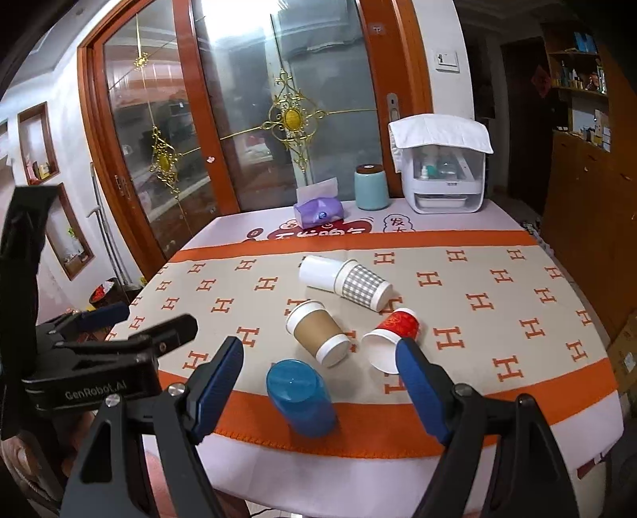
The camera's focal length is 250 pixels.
(1) Point to a white cup.
Solution: <319, 271>
(2) When you look at this picture and think about how far things are from the camera, which would you say is nearer, the point at <206, 207> or the point at <467, 217>?
Solution: The point at <467, 217>.
(3) Next, the distance between the point at <434, 118> and the point at <498, 403>.
Solution: 70.9cm.
(4) Point to the blue plastic cup, then give the depth in cm.
Solution: <301, 399>, 20.9cm
(5) Is a grey checked cup visible?
Solution: Yes.
(6) Where in the image can you see a brown paper cup?
Solution: <319, 333>
